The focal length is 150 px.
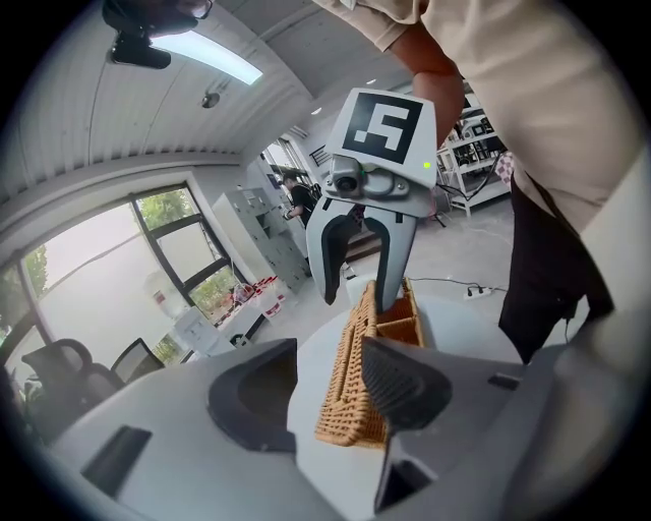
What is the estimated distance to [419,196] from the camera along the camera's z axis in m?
0.11

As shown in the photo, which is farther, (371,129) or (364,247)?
(364,247)

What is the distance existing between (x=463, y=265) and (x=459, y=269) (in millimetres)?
77

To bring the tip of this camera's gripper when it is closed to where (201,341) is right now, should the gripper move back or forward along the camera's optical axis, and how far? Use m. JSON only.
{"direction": "forward", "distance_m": 1.089}

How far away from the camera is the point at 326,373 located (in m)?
0.32

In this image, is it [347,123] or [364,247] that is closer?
[347,123]

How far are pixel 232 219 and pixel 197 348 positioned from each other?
181.1 centimetres

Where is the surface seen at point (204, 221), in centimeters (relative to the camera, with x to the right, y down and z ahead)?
(-215.9, -72.2, 219.6)

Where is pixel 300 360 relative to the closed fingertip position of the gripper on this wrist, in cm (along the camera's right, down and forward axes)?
(-8.6, 22.3, 27.2)

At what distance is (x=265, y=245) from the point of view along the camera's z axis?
237.6 centimetres

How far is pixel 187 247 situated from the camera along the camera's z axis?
188.4 cm

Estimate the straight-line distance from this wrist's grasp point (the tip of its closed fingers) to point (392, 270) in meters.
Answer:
0.07

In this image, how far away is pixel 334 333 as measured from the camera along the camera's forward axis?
426mm

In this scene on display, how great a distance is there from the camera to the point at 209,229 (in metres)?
2.23

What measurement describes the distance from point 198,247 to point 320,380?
2790mm

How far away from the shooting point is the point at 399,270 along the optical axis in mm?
118

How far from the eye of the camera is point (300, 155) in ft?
20.17

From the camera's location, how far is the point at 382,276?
0.411 feet

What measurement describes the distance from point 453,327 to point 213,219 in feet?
10.00

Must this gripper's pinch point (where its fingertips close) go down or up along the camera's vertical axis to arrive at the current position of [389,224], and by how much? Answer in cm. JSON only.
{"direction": "up", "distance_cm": 8.5}

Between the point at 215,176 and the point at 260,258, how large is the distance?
190.2 cm

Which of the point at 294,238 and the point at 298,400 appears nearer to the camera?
the point at 298,400

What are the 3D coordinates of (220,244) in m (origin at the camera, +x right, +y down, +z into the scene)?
(-1.902, -0.312, 2.349)

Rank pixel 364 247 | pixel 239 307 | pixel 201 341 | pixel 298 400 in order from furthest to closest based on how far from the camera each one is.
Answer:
pixel 364 247 → pixel 239 307 → pixel 201 341 → pixel 298 400

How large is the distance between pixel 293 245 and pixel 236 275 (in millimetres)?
1217

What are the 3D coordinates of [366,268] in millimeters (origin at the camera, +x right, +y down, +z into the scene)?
(576, 86, 2245)

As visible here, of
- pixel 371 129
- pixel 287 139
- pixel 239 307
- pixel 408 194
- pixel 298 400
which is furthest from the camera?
pixel 287 139
